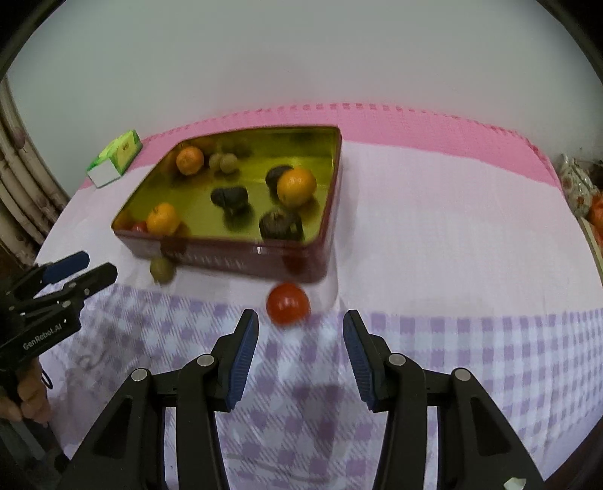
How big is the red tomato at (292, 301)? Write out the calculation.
Physical span ≈ 2.9 cm
Endpoints: (267, 310), (306, 296)
Apparent span = sqrt((306 - 267)^2 + (310 - 296)^2) = 41 px
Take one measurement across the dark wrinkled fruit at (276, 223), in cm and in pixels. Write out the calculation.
Physical span ≈ 3.7 cm
Endpoints: (259, 223), (302, 225)
Apparent span = sqrt((302 - 259)^2 + (225 - 223)^2) = 43 px
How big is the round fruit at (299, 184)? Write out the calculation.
Physical span ≈ 4.1 cm
Endpoints: (278, 198), (313, 175)
Apparent span = sqrt((313 - 278)^2 + (198 - 175)^2) = 42 px
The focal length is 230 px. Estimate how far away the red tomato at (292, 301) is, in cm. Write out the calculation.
Distance from the camera = focal length * physical span / apparent span = 230 * 2.9 / 41 = 16.3 cm
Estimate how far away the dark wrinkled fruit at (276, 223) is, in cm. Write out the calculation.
Distance from the camera = focal length * physical span / apparent span = 230 * 3.7 / 43 = 19.8 cm
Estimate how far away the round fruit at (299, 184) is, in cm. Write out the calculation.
Distance from the camera = focal length * physical span / apparent span = 230 * 4.1 / 42 = 22.5 cm
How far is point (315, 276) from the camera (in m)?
0.18
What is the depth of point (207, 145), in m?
0.29
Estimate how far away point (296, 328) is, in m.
0.17
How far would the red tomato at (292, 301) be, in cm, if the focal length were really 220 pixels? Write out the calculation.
Distance from the camera = focal length * physical span / apparent span = 220 * 2.9 / 41 = 15.6 cm
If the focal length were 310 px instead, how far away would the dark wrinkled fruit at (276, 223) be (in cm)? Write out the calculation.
Distance from the camera = focal length * physical span / apparent span = 310 * 3.7 / 43 = 26.7 cm
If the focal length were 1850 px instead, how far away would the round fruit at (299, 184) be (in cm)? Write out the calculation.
Distance from the camera = focal length * physical span / apparent span = 1850 * 4.1 / 42 = 180.6 cm
